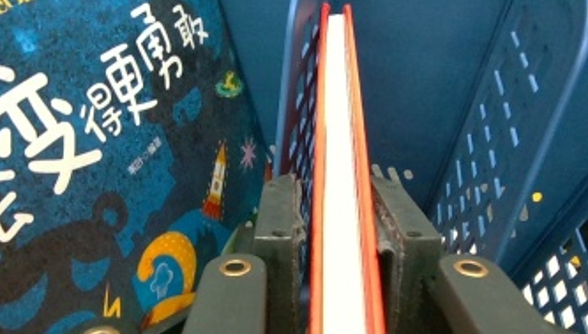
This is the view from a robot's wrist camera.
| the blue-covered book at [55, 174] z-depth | 12.1 cm |
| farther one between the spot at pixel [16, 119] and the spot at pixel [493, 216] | the spot at pixel [493, 216] |
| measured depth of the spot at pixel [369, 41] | 20.1 cm |
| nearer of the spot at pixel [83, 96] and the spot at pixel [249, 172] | the spot at pixel [83, 96] |
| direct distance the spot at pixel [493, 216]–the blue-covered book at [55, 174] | 15.4 cm |
